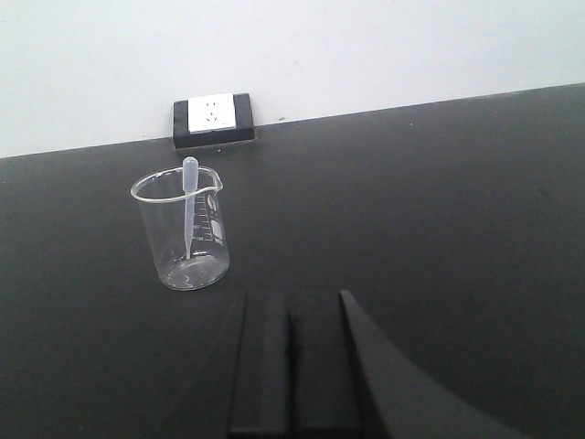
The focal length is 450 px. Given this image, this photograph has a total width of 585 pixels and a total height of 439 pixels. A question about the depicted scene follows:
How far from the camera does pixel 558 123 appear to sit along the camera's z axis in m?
0.71

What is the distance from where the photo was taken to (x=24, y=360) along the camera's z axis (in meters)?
0.36

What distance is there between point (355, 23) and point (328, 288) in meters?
0.62

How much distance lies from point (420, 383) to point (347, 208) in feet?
1.50

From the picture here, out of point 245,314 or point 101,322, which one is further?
point 101,322

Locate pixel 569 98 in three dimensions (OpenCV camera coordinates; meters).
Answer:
(0.506, -0.198, 0.829)

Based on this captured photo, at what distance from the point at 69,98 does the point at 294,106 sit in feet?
1.40

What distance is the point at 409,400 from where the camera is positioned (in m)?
0.07

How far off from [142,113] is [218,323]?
62.2cm

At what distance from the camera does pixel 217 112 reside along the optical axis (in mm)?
840

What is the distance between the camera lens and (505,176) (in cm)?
56.1

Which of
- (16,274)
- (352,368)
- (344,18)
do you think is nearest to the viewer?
(352,368)

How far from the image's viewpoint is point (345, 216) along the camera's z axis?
0.52 metres

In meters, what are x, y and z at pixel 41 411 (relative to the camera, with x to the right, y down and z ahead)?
(-0.172, 0.141, 0.313)

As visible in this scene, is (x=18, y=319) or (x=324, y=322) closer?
(x=324, y=322)

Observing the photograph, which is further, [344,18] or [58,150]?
[58,150]

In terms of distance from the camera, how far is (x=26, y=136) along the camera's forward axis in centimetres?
87.6

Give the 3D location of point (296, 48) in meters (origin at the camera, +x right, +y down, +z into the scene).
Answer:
(0.009, -0.298, 0.855)

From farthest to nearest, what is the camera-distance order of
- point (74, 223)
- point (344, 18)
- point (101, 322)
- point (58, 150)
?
point (58, 150)
point (344, 18)
point (74, 223)
point (101, 322)

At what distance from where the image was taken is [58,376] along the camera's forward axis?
13.44 inches

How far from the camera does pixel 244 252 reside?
1.536ft

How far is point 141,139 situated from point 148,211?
56.2 centimetres

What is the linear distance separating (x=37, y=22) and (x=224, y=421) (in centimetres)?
91.5
